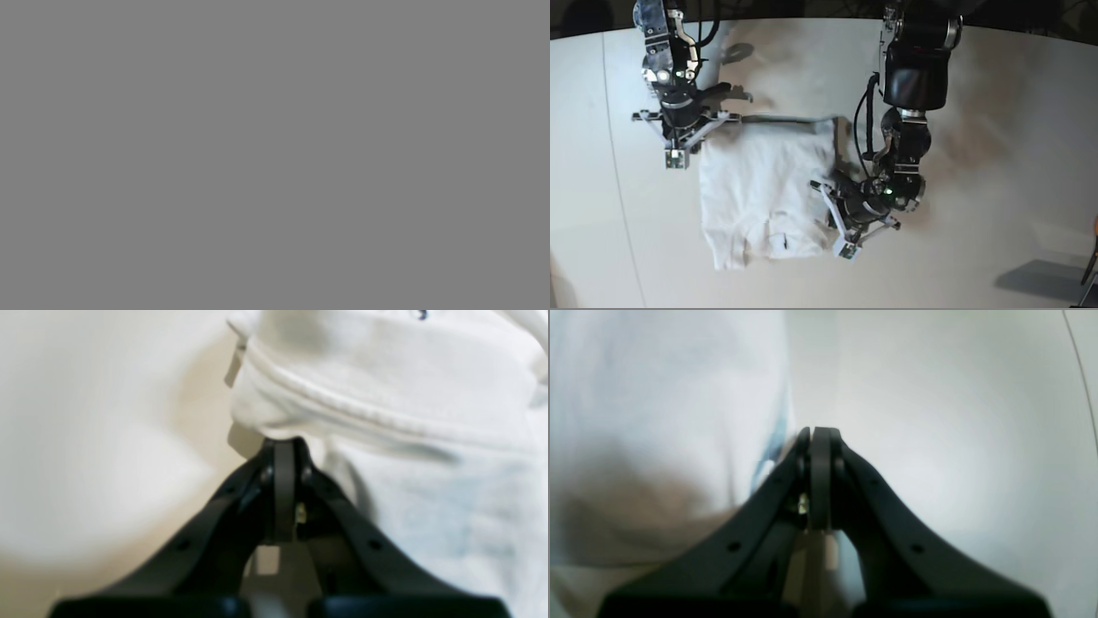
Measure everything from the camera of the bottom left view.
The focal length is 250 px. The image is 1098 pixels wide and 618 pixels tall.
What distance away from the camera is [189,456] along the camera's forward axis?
0.358 ft

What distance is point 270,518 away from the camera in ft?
0.331

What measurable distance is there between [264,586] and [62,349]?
14.0 cm

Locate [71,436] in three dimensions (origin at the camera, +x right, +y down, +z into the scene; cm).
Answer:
(-8.8, -1.2, 11.0)

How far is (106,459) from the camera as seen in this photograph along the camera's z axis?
0.358 ft

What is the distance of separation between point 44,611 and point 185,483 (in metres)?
0.080

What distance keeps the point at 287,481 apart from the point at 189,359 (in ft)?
0.236

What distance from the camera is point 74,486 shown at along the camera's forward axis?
0.108m

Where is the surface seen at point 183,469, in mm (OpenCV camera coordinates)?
(-39, 2, 109)

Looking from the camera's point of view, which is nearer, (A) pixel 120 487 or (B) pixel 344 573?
(B) pixel 344 573

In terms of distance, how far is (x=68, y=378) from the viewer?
112mm

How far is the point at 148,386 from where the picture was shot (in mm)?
112

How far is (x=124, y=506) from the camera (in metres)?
0.107

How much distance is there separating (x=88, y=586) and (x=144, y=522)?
0.036 meters

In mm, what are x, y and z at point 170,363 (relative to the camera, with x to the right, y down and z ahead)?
(-47, -46, 113)

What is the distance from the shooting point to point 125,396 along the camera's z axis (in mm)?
111

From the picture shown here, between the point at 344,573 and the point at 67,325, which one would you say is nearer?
the point at 344,573

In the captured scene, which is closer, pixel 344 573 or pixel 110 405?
pixel 344 573

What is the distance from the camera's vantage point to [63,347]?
113 millimetres

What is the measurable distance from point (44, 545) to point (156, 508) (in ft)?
0.163

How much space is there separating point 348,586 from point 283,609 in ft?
0.181
